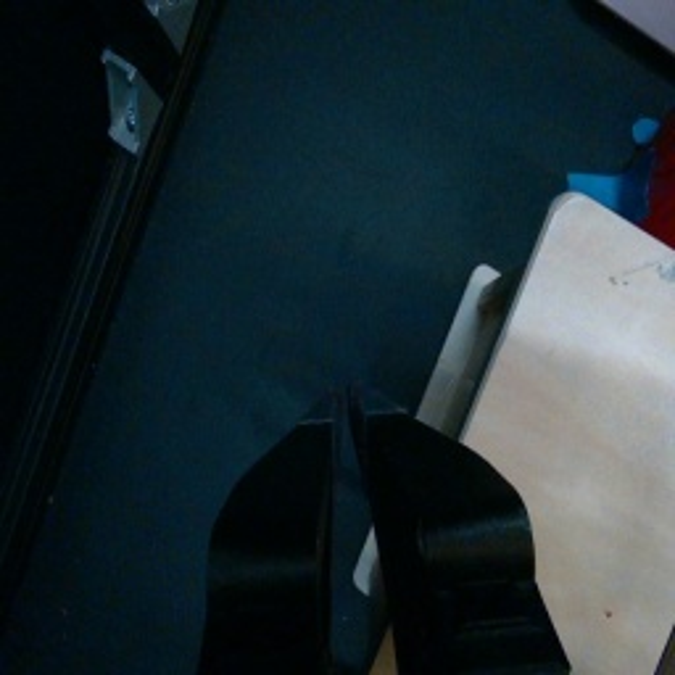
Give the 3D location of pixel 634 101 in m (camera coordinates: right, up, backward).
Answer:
(0.159, 0.095, -0.218)

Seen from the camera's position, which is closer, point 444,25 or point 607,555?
point 607,555

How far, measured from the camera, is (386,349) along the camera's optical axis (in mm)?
227

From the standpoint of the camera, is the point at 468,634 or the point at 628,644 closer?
the point at 468,634

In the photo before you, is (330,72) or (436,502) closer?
(436,502)

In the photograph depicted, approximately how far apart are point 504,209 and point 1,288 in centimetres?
24.8

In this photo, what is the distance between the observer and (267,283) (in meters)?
0.233

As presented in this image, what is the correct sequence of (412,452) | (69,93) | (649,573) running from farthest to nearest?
1. (69,93)
2. (649,573)
3. (412,452)

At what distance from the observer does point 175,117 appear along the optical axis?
229mm

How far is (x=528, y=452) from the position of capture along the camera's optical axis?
0.413ft

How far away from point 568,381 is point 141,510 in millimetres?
225

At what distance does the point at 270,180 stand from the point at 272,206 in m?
0.011

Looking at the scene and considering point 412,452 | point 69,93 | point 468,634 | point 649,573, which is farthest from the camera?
point 69,93

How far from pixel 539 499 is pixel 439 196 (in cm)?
13.9

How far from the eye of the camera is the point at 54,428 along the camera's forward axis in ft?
0.711

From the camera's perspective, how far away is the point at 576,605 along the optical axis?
0.125m

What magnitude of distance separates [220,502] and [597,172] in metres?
0.248

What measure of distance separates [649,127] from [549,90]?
0.053m

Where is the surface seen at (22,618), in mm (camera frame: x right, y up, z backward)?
(-185, -123, -240)

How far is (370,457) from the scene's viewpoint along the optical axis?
0.116 meters

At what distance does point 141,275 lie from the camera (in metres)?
0.238

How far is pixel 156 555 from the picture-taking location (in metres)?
0.236

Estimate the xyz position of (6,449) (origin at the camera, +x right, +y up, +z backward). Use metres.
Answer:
(-0.171, -0.043, -0.211)
